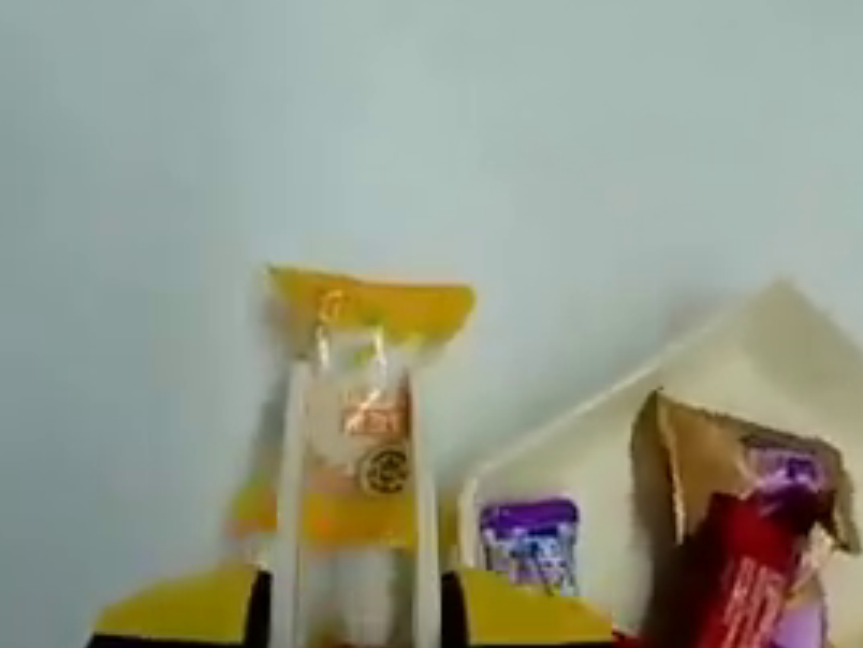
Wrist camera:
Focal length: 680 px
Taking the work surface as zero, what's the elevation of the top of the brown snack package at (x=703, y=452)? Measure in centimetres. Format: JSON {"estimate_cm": 3}
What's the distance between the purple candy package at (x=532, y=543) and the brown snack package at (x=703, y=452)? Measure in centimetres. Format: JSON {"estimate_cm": 5}
